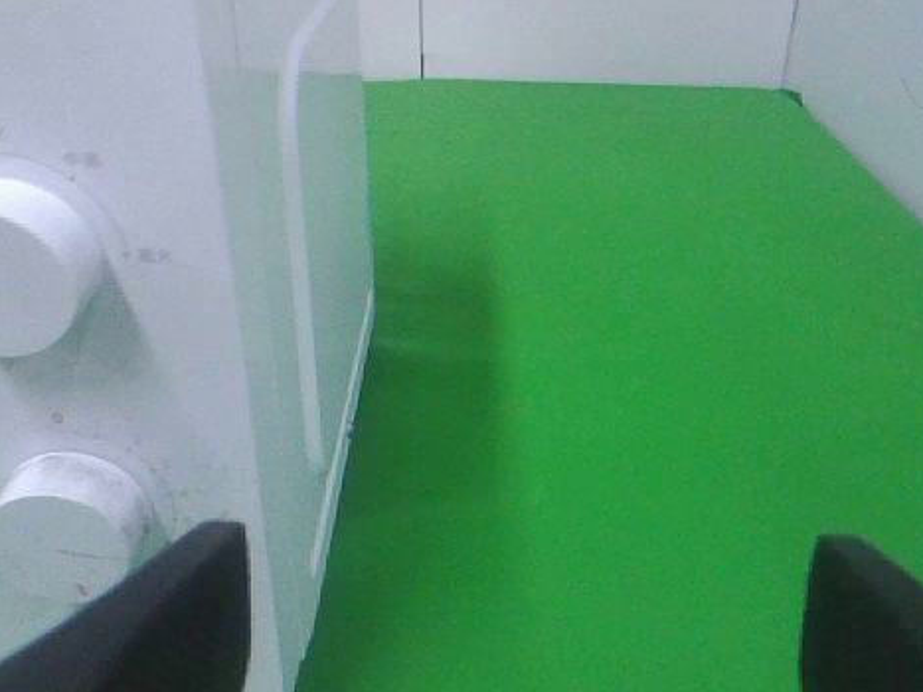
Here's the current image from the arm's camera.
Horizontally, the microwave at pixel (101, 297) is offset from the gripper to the left.
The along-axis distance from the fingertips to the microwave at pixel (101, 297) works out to 5 inches.
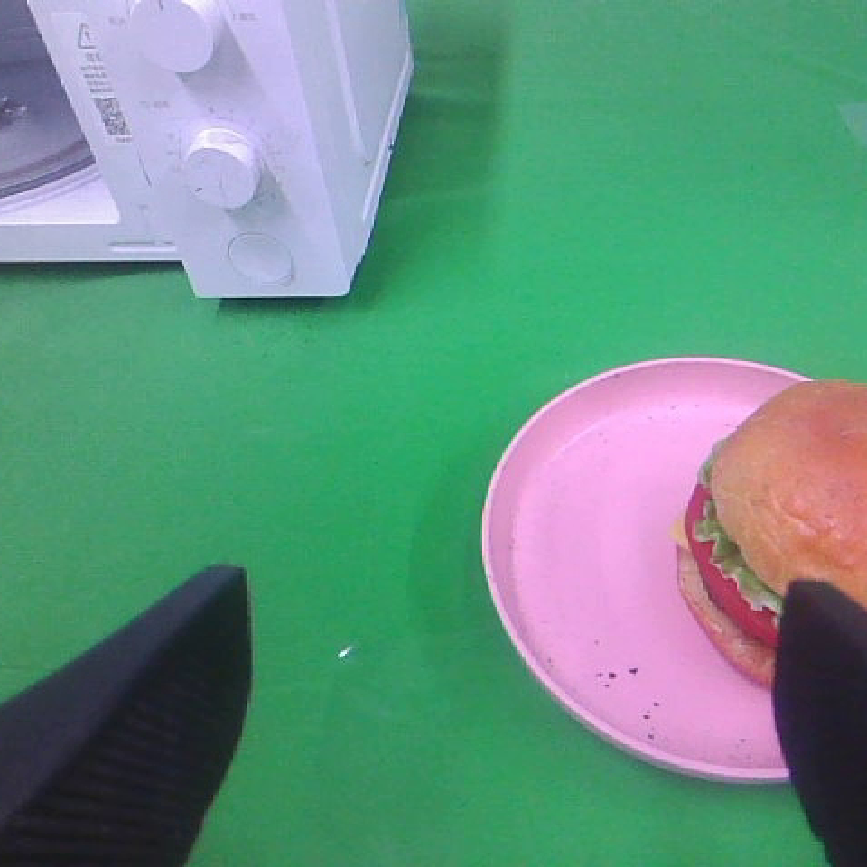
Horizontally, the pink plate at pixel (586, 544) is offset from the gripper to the right.
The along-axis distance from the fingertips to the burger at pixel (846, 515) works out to 7 inches.
